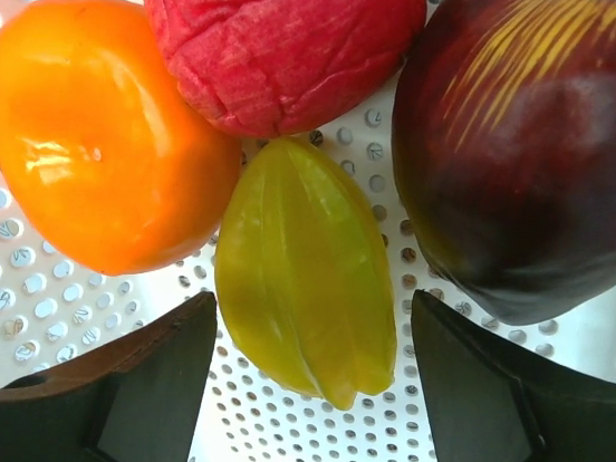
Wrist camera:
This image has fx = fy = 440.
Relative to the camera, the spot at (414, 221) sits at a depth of 10.6 centimetres.
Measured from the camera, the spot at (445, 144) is 8.5 centimetres away.
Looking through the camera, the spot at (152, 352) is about 9.1 centimetres away.
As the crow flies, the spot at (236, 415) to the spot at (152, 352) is 17.4 centimetres.
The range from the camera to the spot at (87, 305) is 19.0 centimetres.
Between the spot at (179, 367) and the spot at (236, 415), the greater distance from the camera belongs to the spot at (236, 415).
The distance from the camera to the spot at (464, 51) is 8.2 centimetres.
